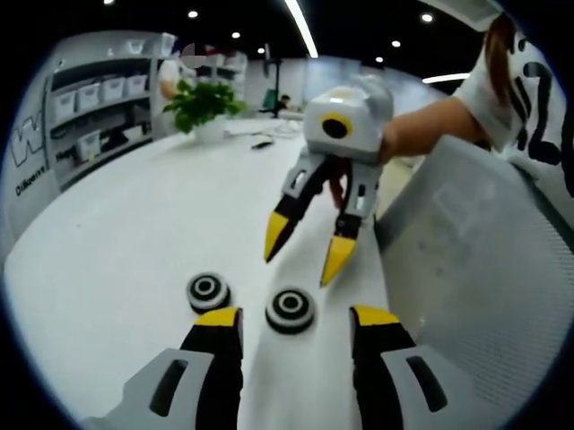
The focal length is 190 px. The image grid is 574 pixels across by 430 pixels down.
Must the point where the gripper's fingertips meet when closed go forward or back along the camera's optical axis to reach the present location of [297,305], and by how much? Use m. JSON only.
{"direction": "forward", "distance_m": 0.035}

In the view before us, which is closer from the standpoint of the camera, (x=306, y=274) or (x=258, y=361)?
(x=258, y=361)

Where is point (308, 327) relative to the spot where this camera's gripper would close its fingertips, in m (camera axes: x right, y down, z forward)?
(0.011, 0.037, 0.035)

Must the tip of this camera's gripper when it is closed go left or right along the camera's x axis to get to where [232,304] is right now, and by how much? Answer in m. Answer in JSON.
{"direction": "left", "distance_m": 0.061}

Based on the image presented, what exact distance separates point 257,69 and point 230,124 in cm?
426.8

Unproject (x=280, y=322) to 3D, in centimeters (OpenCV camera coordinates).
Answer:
(-1.0, 8.2, 13.8)

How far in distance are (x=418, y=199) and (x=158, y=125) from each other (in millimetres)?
2382

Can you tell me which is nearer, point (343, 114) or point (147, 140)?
point (343, 114)

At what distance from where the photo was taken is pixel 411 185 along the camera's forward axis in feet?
0.800

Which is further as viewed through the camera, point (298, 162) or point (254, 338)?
point (298, 162)

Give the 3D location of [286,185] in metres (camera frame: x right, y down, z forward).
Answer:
(-0.006, -0.036, 0.197)

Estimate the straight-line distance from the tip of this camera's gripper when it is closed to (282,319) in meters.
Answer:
0.035

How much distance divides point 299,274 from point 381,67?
229.69 inches

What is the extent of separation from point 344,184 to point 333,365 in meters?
0.371

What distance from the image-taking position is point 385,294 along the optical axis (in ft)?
0.597

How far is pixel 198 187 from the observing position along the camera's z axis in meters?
0.366

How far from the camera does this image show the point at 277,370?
116 mm

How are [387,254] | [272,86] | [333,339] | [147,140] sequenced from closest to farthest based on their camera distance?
[333,339] < [387,254] < [147,140] < [272,86]

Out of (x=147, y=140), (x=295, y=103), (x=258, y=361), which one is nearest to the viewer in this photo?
(x=258, y=361)

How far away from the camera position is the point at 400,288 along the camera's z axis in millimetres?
213

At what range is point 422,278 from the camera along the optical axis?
0.611 feet

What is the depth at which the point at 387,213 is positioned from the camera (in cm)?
28.1

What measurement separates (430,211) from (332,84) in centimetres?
534.3

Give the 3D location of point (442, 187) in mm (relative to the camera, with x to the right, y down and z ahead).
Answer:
(198, -43, 192)

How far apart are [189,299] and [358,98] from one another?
0.750 ft

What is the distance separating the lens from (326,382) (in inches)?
4.24

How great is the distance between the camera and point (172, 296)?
0.521 feet
